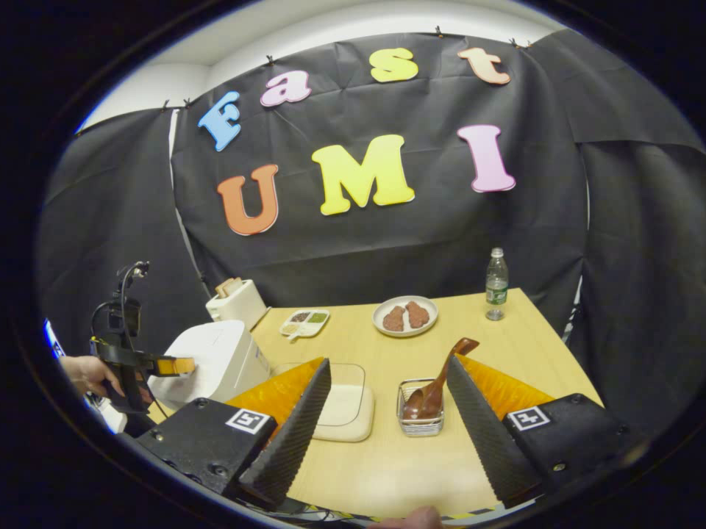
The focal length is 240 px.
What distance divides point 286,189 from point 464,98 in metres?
0.865

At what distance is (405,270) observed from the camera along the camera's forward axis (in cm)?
88.6

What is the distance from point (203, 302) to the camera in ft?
3.158

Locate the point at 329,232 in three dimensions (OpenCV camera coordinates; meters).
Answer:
(-0.092, -0.142, 0.920)

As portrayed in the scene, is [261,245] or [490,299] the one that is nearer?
[490,299]

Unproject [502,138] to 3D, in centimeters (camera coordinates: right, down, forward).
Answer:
(55.8, -57.2, 66.0)

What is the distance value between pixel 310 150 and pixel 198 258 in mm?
732

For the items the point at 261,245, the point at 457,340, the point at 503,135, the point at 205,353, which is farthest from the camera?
the point at 261,245

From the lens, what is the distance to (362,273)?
0.927 metres

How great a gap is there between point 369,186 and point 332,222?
0.211 meters

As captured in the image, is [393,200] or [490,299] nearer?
[490,299]

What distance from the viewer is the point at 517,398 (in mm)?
70

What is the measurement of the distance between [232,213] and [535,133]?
4.422ft

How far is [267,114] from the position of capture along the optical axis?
2.640 feet

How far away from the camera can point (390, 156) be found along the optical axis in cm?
80.4

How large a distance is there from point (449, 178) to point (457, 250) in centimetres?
30.9

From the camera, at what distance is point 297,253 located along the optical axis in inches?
38.02

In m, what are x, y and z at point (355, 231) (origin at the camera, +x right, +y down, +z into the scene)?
(0.008, -0.145, 0.898)

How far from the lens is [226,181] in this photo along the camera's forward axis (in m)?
0.874

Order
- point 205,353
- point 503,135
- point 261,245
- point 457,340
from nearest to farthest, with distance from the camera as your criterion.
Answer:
1. point 205,353
2. point 457,340
3. point 503,135
4. point 261,245

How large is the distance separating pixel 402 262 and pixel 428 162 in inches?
17.67

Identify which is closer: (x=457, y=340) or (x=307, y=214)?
(x=457, y=340)

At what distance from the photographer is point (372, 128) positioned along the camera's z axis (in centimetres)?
79.2
